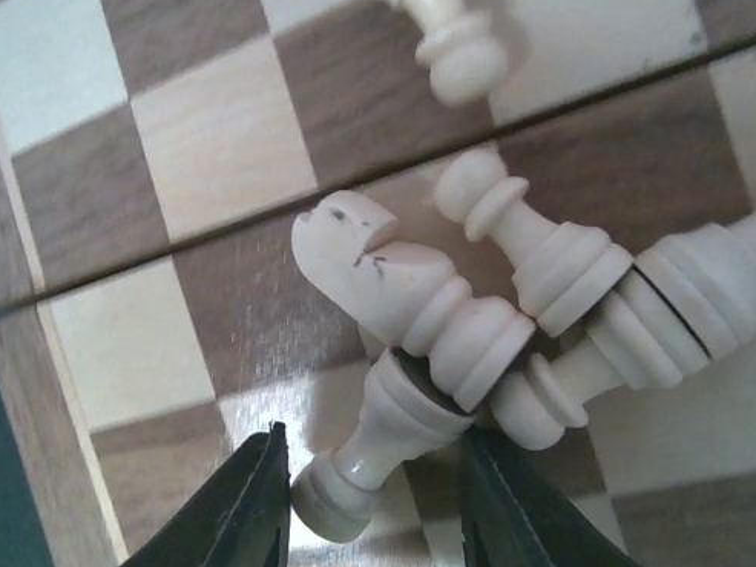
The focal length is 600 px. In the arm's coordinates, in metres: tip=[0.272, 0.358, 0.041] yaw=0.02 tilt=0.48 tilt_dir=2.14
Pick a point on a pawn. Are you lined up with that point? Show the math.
Pawn: at (410, 420)
Going straight down, the gripper lands at: (374, 461)
Offset right in the image ≈ 0.007 m
Offset up in the image ≈ 0.011 m
Image right, in the arm's axes = (cos(yaw), sin(yaw)) = (cos(0.02), sin(0.02)) = (1.000, 0.020)
Image up, in the arm's axes = (-sin(yaw), cos(yaw)) = (-0.020, 1.000)
Move = offset right · image right + offset up · image up = 0.007 · (1.000, 0.020) + 0.011 · (-0.020, 1.000) = (0.007, 0.011) m
Goal = tip + move = (0.272, 0.358) + (0.007, 0.011) = (0.279, 0.369) m
Distance to move = √(0.007² + 0.011²) = 0.013 m
Lined up (within 0.02 m)? 0.013 < 0.02, so yes
